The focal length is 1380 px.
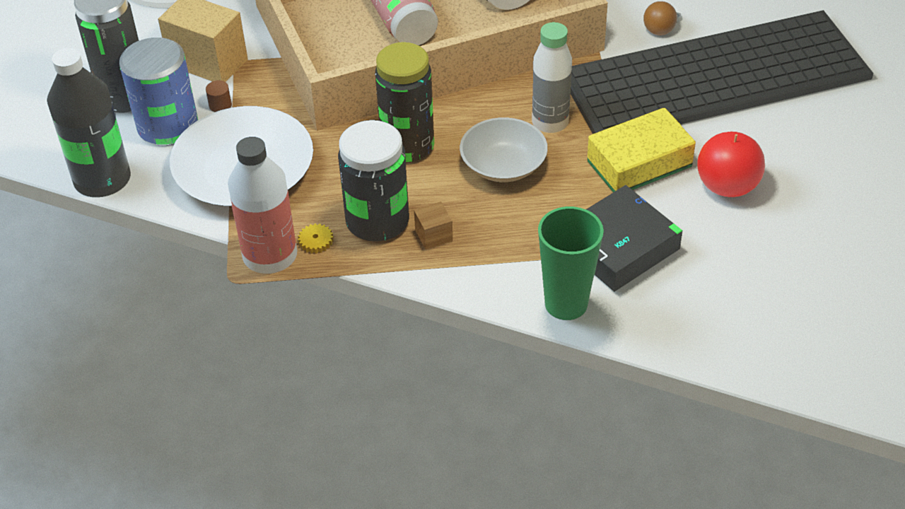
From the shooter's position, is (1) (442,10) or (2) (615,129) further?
(1) (442,10)

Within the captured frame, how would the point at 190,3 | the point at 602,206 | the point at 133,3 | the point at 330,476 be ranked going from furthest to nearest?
1. the point at 330,476
2. the point at 133,3
3. the point at 190,3
4. the point at 602,206

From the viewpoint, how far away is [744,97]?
1655 mm

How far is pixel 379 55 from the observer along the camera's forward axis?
153.3 cm

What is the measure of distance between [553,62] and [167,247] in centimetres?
133.5

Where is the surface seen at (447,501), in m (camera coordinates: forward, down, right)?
(2.303, 0.412, -0.008)

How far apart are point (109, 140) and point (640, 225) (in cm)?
59.6

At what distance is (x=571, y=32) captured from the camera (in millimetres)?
1696

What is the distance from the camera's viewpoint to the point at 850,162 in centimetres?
159.7

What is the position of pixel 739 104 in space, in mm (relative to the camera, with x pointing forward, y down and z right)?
(1649, -179, 342)

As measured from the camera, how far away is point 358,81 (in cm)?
162.3

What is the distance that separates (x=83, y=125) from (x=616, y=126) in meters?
0.60

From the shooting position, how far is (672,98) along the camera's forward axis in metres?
1.65

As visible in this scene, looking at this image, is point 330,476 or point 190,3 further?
point 330,476

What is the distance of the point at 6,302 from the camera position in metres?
2.62

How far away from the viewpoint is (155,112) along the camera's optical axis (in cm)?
159.8

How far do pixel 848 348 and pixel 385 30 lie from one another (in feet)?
2.35
